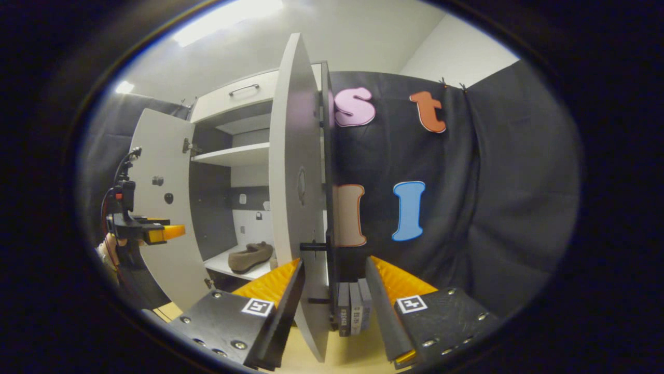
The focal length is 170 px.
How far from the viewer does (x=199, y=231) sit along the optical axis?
45.6 centimetres

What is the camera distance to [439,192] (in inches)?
24.48

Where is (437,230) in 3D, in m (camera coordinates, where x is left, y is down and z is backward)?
(-0.470, 0.202, -0.626)

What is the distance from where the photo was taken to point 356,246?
0.650m

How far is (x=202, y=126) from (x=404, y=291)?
75.4 centimetres

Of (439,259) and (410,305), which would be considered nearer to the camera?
(410,305)

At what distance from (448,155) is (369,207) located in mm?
465

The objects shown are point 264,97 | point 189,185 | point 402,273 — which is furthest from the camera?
point 189,185

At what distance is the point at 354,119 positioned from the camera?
0.632m

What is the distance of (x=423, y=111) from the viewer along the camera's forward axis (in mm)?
618

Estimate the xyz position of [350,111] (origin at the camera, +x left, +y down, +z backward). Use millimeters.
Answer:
(-73, -381, -633)

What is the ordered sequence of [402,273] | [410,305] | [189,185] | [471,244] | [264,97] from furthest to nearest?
[471,244] → [189,185] → [264,97] → [402,273] → [410,305]

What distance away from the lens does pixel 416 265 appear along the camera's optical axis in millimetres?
640

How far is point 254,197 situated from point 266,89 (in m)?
0.514

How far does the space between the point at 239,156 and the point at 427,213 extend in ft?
2.522

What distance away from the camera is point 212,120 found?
0.425m

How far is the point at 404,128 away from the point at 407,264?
0.689m

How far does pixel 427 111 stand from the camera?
0.617m

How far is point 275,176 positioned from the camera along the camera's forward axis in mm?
128

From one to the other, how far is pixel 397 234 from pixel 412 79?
2.937ft

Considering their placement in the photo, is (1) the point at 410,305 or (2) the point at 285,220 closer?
(1) the point at 410,305

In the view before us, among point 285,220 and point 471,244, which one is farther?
point 471,244

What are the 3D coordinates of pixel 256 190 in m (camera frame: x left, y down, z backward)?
(0.348, -0.002, -0.695)
